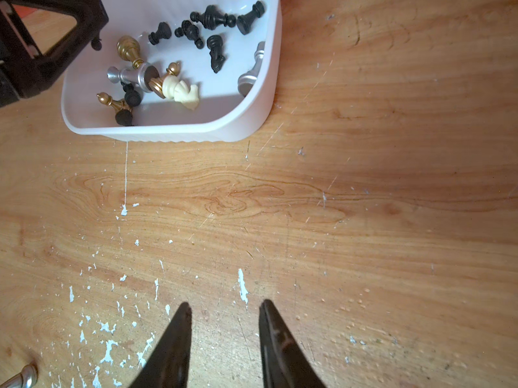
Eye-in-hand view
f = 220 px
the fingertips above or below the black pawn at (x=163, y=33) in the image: below
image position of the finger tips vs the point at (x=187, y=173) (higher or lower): lower
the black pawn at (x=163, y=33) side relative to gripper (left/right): left
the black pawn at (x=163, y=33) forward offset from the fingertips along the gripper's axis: 26 centimeters
